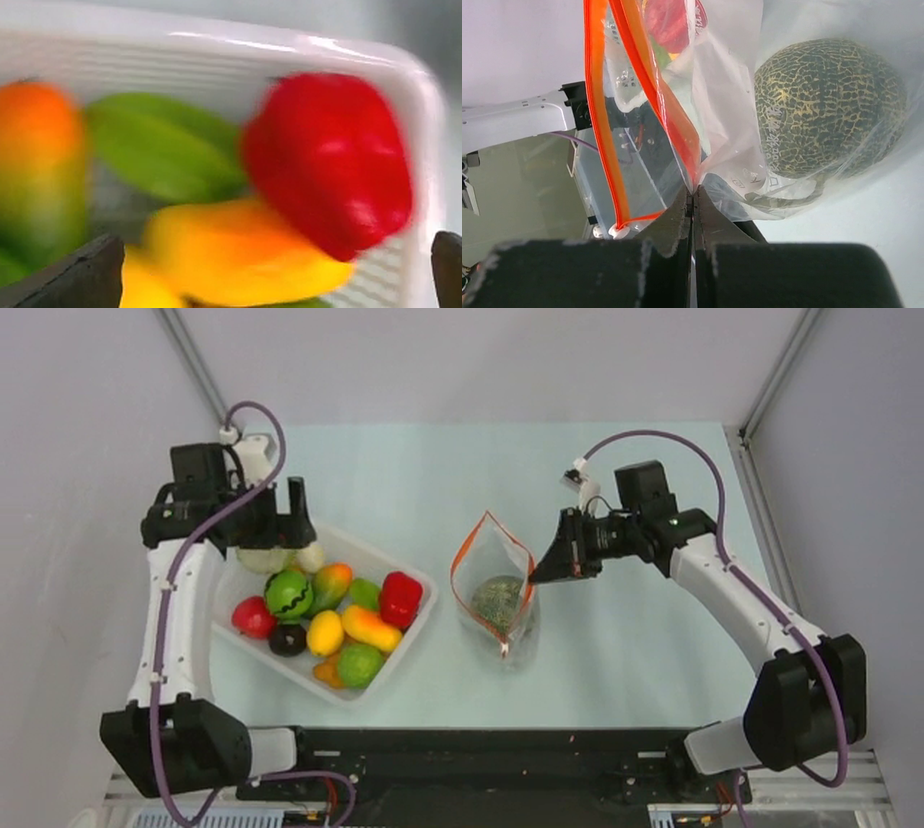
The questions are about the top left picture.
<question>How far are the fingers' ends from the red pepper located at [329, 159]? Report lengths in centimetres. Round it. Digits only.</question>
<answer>9</answer>
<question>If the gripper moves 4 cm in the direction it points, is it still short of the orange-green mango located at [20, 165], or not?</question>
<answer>Yes</answer>
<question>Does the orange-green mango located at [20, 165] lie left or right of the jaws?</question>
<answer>left</answer>
